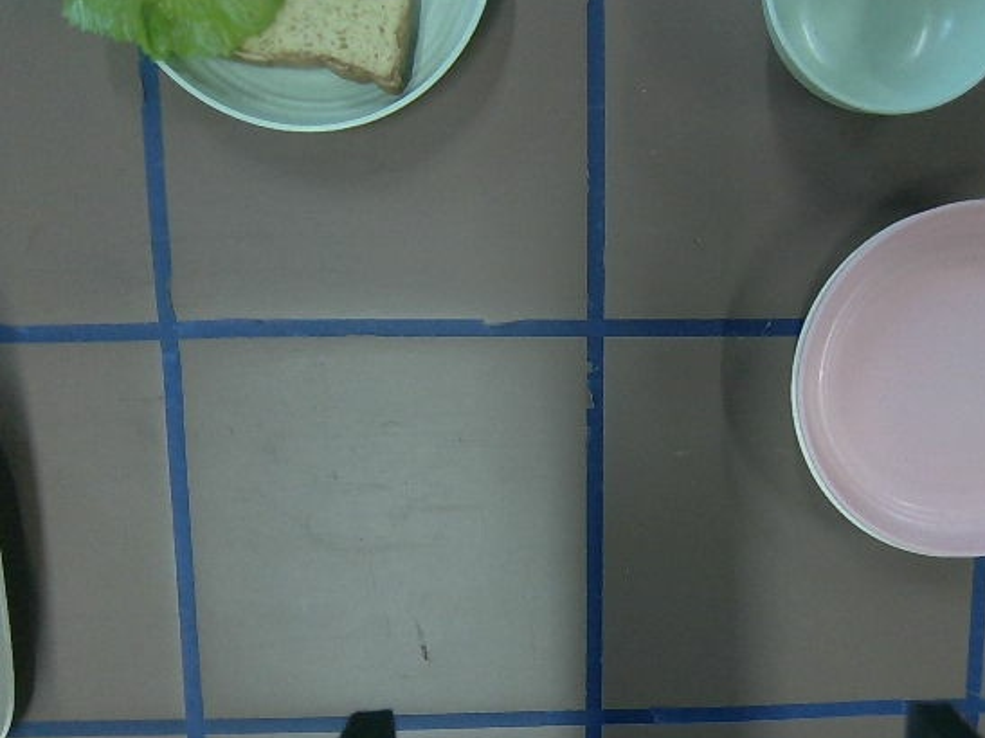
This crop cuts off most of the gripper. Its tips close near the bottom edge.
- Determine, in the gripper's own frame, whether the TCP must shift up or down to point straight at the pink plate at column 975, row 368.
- To aim directly at the pink plate at column 975, row 368, the end effector must shift, in its own frame, up.
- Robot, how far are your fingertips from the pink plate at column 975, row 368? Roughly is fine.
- From the fingertips, the distance to the pink plate comes to 41 cm.
